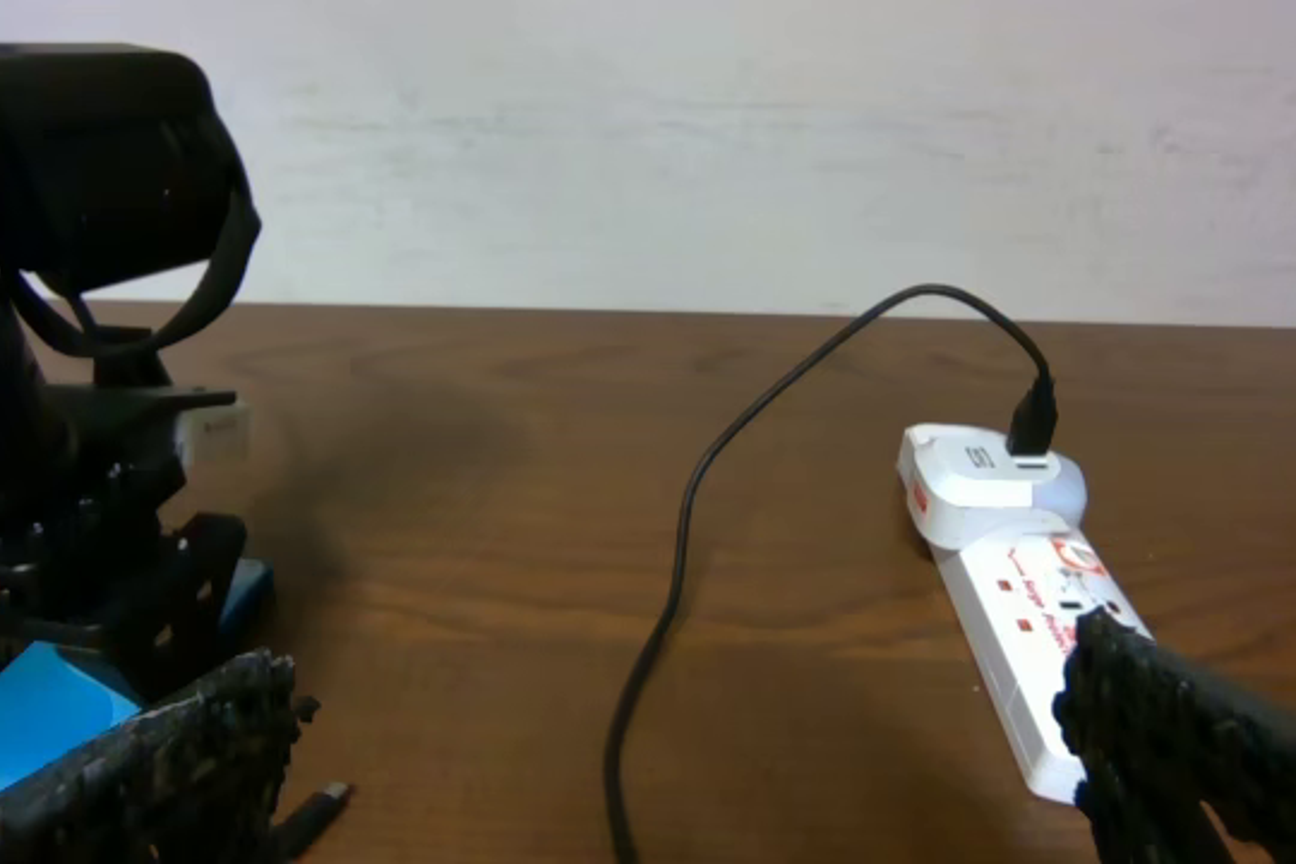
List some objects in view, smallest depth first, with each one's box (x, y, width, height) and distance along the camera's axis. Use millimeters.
black pen: [276, 782, 77, 77], 259 mm
white power strip: [898, 425, 249, 377], 324 mm
black usb cable: [602, 283, 456, 581], 342 mm

